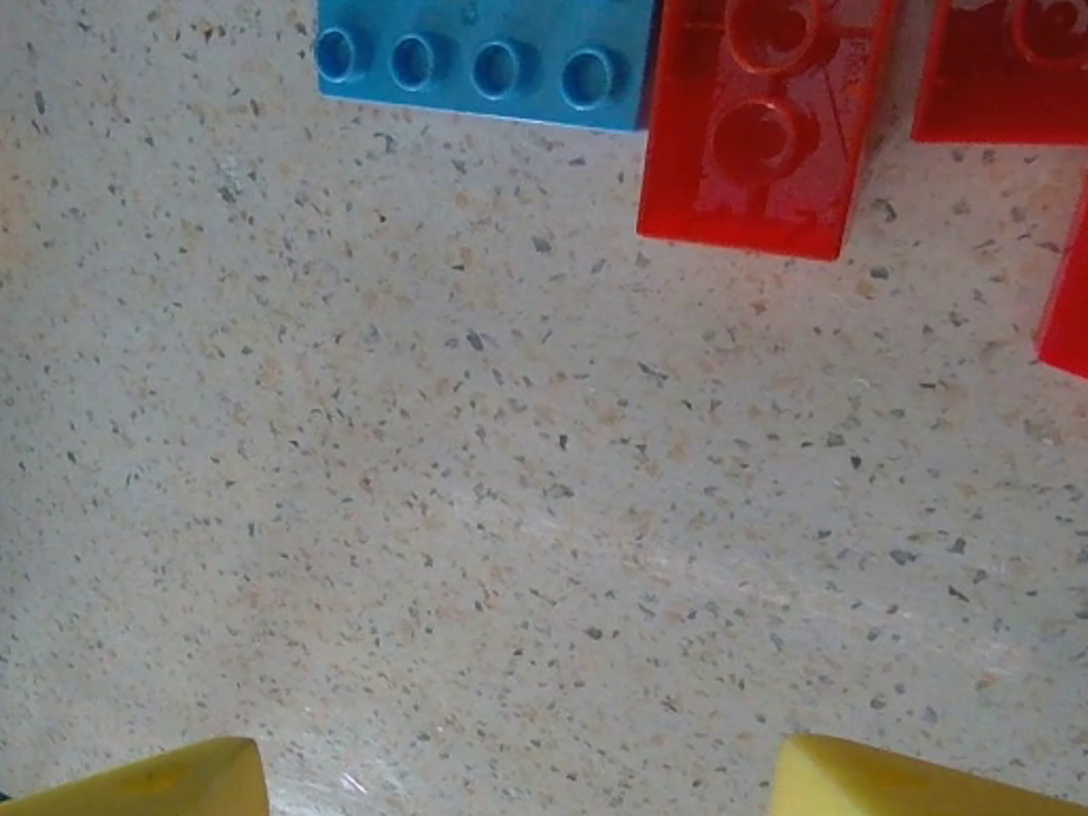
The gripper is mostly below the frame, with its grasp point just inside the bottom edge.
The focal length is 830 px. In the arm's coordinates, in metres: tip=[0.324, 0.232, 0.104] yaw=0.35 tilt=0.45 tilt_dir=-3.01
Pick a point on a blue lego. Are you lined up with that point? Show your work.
Blue lego: pixel (507, 34)
Going straight down, the gripper lands at: (708, 487)
Gap right in the image ≈ -0.033 m
Gap up in the image ≈ 0.084 m
Image right, in the arm's axes = (cos(yaw), sin(yaw)) = (cos(0.35), sin(0.35)) = (0.939, 0.343)
Image up, in the arm's axes = (-sin(yaw), cos(yaw)) = (-0.343, 0.939)
Move = gap right × image right + gap up × image up = -0.033 × (0.939, 0.343) + 0.084 × (-0.343, 0.939) = (-0.060, 0.068) m
Goal = tip + move = (0.324, 0.232) + (-0.060, 0.068) = (0.264, 0.300) m
Length of the move = √((-0.060)² + 0.068²) = 0.091 m
Lined up (within 0.02 m)? 0.091 ≥ 0.02, so no
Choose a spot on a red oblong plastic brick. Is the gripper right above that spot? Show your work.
Red oblong plastic brick: pixel (777, 37)
Going straight down, the gripper lands at: (708, 487)
Gap right in the image ≈ 0.009 m
Gap up in the image ≈ 0.081 m
Image right, in the arm's axes = (cos(yaw), sin(yaw)) = (cos(0.35), sin(0.35)) = (0.939, 0.343)
Image up, in the arm's axes = (-sin(yaw), cos(yaw)) = (-0.343, 0.939)
Move = gap right × image right + gap up × image up = 0.009 × (0.939, 0.343) + 0.081 × (-0.343, 0.939) = (-0.019, 0.079) m
Goal = tip + move = (0.324, 0.232) + (-0.019, 0.079) = (0.305, 0.311) m
Length of the move = √((-0.019)² + 0.079²) = 0.081 m
Lined up (within 0.02 m)? 0.081 ≥ 0.02, so no
